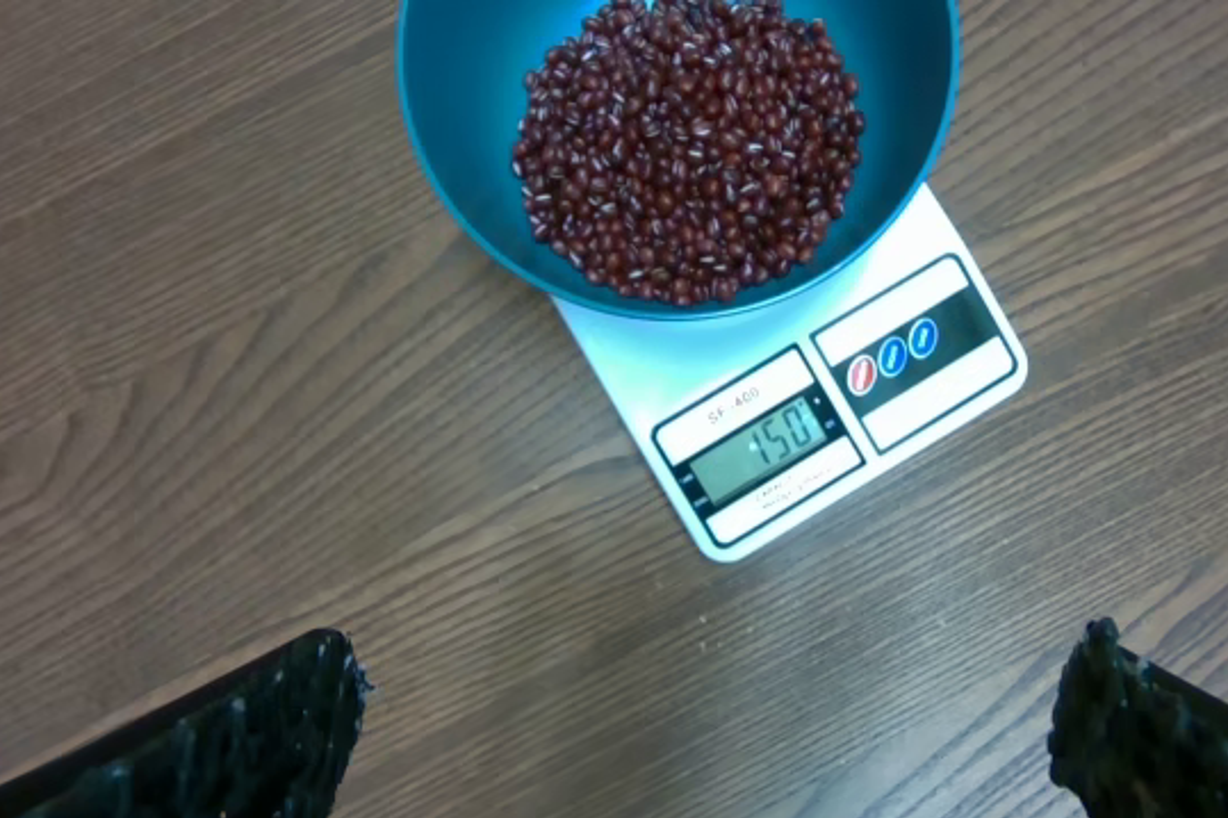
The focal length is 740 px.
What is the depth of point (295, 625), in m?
0.304
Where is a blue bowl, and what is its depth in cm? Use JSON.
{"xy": [472, 44], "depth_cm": 24.7}
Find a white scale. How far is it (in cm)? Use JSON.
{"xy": [787, 397], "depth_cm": 29.2}
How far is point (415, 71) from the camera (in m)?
0.220
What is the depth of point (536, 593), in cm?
30.5
